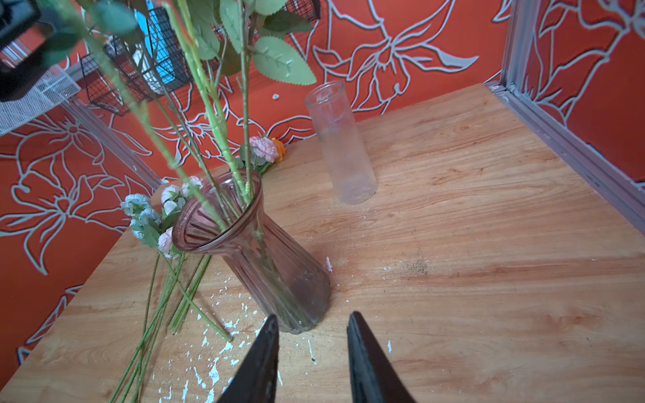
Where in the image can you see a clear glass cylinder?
[340, 146]

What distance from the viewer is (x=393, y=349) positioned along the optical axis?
0.271 meters

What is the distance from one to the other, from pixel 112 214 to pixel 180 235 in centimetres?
80.0

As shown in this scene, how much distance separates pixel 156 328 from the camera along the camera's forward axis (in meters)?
0.428

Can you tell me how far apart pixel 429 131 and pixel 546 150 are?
0.195 meters

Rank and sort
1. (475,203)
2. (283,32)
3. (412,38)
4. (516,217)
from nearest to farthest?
(283,32) < (516,217) < (475,203) < (412,38)

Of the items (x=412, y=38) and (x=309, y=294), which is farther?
(x=412, y=38)

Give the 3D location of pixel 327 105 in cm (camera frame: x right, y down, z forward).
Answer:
(1.9, -12.2, 33.1)

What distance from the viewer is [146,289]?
51.7 centimetres

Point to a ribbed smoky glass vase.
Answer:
(265,258)

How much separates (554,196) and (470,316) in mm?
209

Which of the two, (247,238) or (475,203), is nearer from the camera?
(247,238)

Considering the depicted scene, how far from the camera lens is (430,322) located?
274mm

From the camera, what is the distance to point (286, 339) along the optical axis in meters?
0.327

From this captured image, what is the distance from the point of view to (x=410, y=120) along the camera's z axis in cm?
56.1

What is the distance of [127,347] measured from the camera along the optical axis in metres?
0.425

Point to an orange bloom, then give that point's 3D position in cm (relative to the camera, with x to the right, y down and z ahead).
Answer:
[280,150], at (-10.1, -11.9, 65.2)

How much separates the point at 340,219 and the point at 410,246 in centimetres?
13.5

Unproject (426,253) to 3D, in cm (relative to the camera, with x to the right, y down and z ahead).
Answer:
(16.3, 8.0, 33.0)

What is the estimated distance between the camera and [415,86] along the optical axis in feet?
1.948
